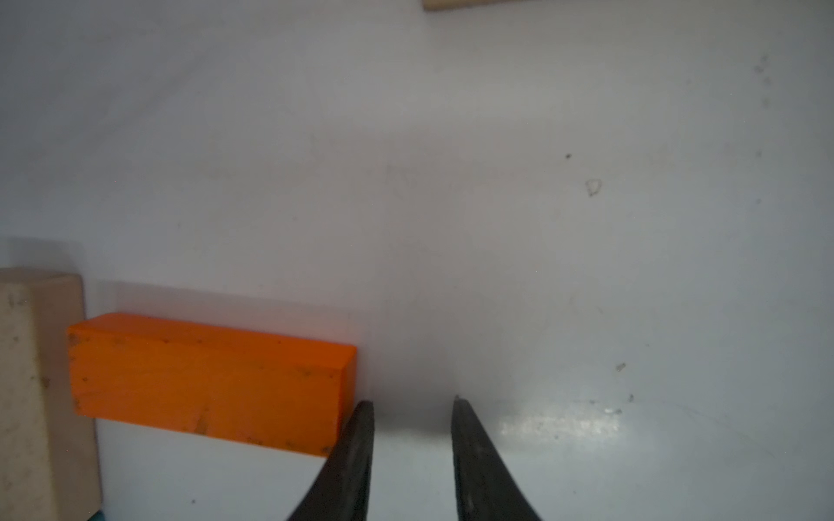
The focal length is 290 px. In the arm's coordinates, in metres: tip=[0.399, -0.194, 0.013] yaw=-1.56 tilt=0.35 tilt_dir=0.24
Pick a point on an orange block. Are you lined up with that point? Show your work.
Orange block: at (210, 380)
Where the gripper would land: (414, 414)
Error right in the picture ≈ -0.060 m
Error up in the picture ≈ 0.016 m
Picture right, in the arm's axes = (cos(yaw), sin(yaw)) = (cos(-1.56), sin(-1.56)) = (0.011, -1.000)
Picture up, in the arm's axes = (-sin(yaw), cos(yaw)) = (1.000, 0.011)
Move = error right × picture right + error up × picture up = -0.060 × (0.011, -1.000) + 0.016 × (1.000, 0.011) = (0.015, 0.060) m
Goal = tip + move = (0.399, -0.194) + (0.015, 0.060) = (0.414, -0.134) m
Length of the move = √(0.015² + 0.060²) = 0.062 m
Lined up (within 0.02 m)? 0.062 ≥ 0.02, so no
